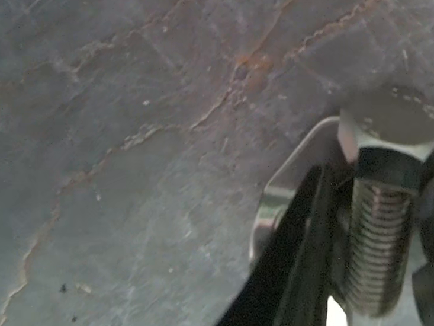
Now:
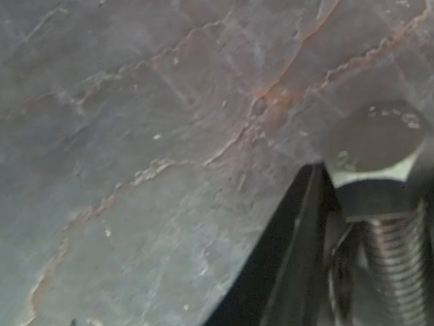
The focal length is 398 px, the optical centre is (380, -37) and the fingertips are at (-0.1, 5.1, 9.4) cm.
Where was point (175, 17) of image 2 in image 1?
out of view
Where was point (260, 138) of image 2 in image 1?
[242, 102]
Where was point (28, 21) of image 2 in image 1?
out of view
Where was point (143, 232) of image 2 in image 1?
[131, 195]
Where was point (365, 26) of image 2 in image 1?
out of view
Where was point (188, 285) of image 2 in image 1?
[173, 248]
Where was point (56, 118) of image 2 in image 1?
[53, 86]
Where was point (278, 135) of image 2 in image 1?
[259, 99]
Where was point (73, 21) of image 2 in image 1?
out of view
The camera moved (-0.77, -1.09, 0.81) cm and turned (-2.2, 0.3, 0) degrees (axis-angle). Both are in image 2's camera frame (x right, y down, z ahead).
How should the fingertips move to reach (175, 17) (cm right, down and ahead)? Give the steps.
Same point in image 1: out of view, so can't triangulate
Depth by eye ≈ 10.4 cm
Right of the camera = (x - centre x) × depth / focal length = (175 - 380) × 10.4 / 398 = -5.4 cm
Down from the camera = (y - centre y) × depth / focal length = (17 - (-37)) × 10.4 / 398 = 1.4 cm
Offset = (right, down, depth) - fingertips = (-5.4, 1.4, 10.4) - (-0.1, 5.1, 9.4) = (-5.3, -3.7, 1.0) cm
Between the fingers? no
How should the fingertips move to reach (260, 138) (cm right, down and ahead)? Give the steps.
Same point in image 1: (242, 102)
Lens distortion: small
Corrected for the turn = (242, 102) rotated by (2.2, -0.3, 0) degrees = (241, 85)
Parallax in y = 85 - 138 = -53 px
Pixels from centre = 85 - (-37) = 122 px
Depth = (focal length × move down - pixels from centre × move ahead) / parallax = (398 × (-1.09) - 122 × 0.81) / (-53) = (-433.82 - 98.82) / (-53) = -532.64 / (-53) = 10.0 cm
Right of the camera ≈ -3.1 cm
Down from the camera ≈ 4.2 cm
Offset = (right, down, depth) - fingertips = (-3.1, 4.2, 10.0) - (-0.1, 5.1, 9.4) = (-3.0, -0.9, 0.6) cm
Between the fingers? maybe
